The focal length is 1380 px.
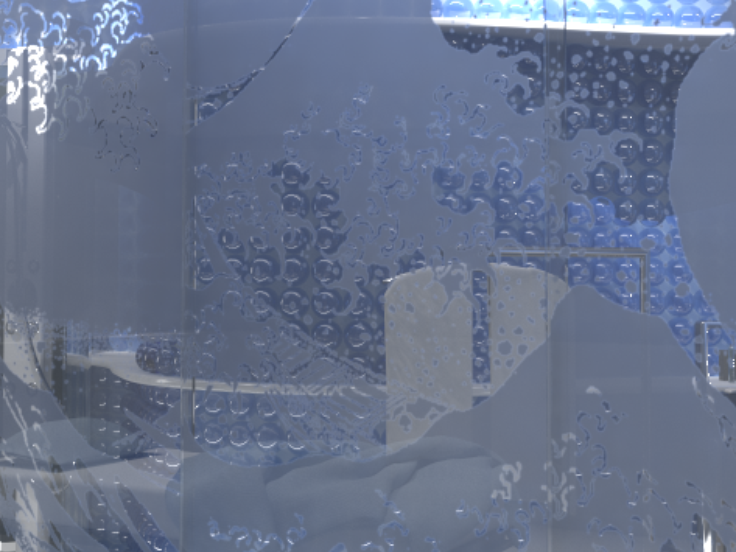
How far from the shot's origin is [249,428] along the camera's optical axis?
3.76m

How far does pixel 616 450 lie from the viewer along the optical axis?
3.32m

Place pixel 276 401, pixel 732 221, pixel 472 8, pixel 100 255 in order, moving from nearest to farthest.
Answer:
pixel 732 221
pixel 472 8
pixel 276 401
pixel 100 255

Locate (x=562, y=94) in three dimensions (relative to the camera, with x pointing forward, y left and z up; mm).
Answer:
(3367, -467, 440)

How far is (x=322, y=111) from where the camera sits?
3661 mm

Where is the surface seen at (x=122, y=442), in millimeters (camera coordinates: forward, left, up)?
(3960, 708, -480)

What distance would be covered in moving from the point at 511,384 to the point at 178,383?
982 millimetres

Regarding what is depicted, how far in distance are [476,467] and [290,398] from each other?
0.54m

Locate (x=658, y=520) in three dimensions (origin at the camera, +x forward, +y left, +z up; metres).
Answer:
(3.28, -0.66, -0.56)

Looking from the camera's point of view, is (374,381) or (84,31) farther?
(84,31)

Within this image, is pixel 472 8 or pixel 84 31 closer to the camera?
pixel 472 8

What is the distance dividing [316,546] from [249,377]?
18.9 inches

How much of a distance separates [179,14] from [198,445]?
1218 millimetres

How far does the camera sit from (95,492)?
400 centimetres

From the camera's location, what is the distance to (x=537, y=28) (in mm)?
3417

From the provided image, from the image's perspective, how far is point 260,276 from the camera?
374 cm

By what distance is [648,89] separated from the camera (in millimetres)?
3282

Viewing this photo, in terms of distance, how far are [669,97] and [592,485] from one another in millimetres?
928

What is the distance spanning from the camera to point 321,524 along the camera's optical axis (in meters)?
3.67

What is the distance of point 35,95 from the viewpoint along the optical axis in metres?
4.09

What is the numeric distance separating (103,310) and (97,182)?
375 mm

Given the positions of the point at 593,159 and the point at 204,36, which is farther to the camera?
the point at 204,36

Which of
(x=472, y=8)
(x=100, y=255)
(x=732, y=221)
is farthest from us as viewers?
(x=100, y=255)
